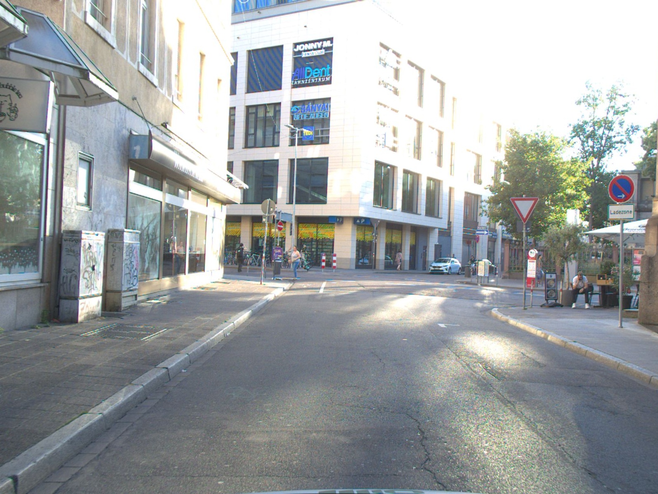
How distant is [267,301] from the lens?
61.9ft

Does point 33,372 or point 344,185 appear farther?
point 344,185

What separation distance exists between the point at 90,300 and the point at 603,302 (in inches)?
667

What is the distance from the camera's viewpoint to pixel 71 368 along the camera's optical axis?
293 inches

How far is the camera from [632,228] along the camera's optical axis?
22.3 metres

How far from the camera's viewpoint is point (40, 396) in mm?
6043

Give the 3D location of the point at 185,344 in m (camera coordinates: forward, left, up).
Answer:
(9.67, 2.08, -1.35)

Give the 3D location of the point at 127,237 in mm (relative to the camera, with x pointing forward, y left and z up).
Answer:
(13703, 4152, 186)

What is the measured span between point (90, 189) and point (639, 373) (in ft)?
32.1

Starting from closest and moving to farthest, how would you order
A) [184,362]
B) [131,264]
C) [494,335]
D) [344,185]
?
[184,362]
[494,335]
[131,264]
[344,185]

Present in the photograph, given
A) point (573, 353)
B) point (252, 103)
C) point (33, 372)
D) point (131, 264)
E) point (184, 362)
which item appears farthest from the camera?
point (252, 103)

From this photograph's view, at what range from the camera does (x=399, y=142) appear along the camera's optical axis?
54.3m

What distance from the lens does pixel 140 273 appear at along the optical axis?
14617 mm

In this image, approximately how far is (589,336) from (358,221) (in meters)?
39.1

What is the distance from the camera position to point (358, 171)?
1936 inches

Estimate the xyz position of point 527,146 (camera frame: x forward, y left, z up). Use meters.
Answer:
(46.00, -13.78, 6.68)

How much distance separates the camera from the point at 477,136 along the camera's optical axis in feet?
248

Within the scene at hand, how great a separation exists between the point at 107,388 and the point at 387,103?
47.9 metres

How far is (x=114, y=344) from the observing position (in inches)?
359

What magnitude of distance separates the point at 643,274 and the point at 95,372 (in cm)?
1271

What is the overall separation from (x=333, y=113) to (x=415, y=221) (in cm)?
1256

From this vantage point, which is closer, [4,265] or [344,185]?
[4,265]

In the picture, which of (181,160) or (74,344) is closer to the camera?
(74,344)
